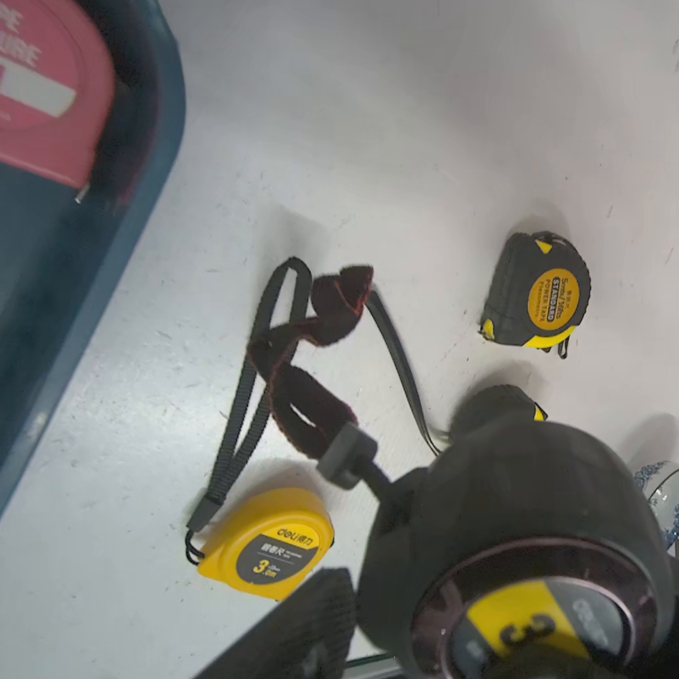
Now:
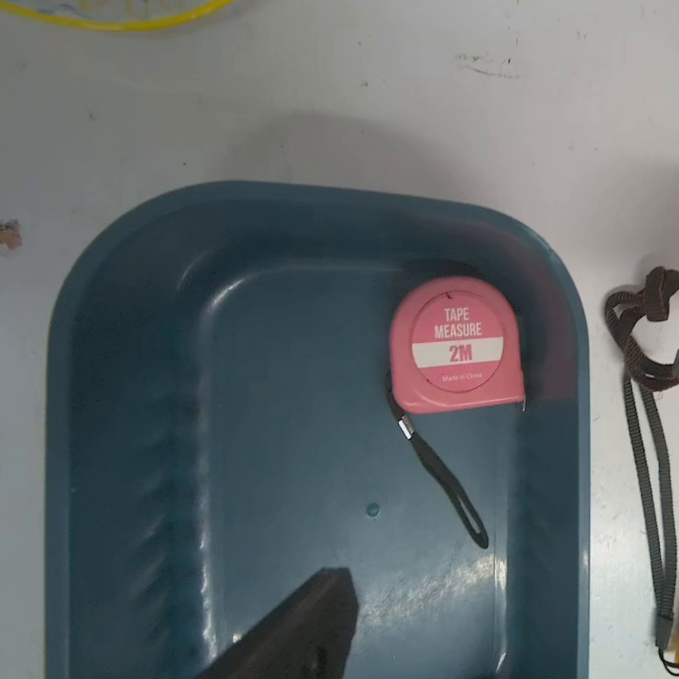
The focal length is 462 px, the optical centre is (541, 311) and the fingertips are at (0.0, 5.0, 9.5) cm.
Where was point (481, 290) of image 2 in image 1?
[63, 10]
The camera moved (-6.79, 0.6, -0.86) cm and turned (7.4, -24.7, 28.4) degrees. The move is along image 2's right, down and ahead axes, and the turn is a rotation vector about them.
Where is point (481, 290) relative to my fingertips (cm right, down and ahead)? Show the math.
Match in image 1: (63, 10)
Lens distortion: small
Without the rotation = (63, 10) rotated by (-7.4, 24.7, -28.4) degrees = (324, 295)
Shift in x = 324 - 481 = -157 px
Pixels from centre = 324 - 541 = -217 px
Depth = (focal length · move right - pixels from centre · move ahead) / shift = (462 · (-6.79) - (-217) · (-0.86)) / (-157) = (-3136.98 - 186.62) / (-157) = -3323.6 / (-157) = 21.2 cm
Right of the camera = (x - centre x) · depth / focal length = (481 - 541) · 21.2 / 462 = -2.8 cm
Down from the camera = (y - centre y) · depth / focal length = (290 - 311) · 21.2 / 462 = -1.0 cm
From the fingertips = (right, down, depth) - fingertips = (-2.8, -1.0, 21.2) - (0.0, 5.0, 9.5) = (-2.8, -6.0, 11.7) cm
Between the fingers? no
